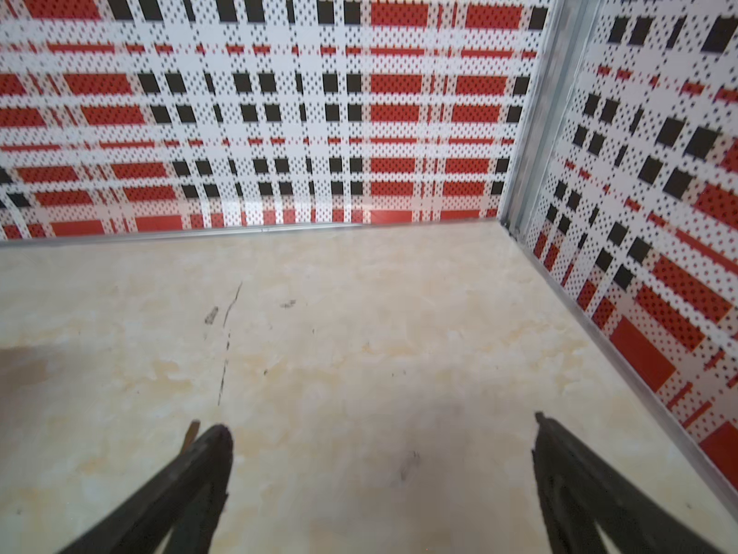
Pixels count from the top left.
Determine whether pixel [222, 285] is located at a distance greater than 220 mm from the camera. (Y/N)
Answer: Y
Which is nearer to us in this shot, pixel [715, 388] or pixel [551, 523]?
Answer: Pixel [551, 523]
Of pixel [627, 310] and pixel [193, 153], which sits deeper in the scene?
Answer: Pixel [193, 153]
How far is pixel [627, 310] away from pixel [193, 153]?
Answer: 562 mm
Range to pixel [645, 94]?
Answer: 290 mm
